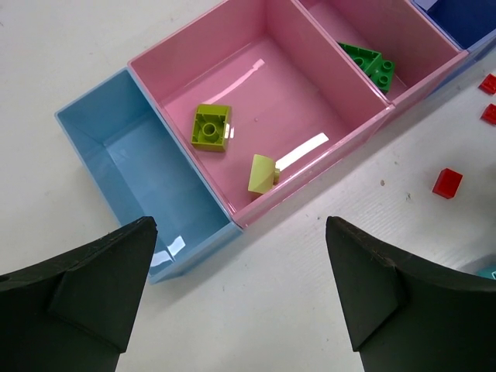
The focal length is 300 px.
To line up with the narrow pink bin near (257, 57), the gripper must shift right.
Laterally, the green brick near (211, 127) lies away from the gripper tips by 3.2 cm to the left.
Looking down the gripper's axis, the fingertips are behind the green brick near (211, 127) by 15.2 cm.
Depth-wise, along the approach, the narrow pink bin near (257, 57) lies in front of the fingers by 23.4 cm.
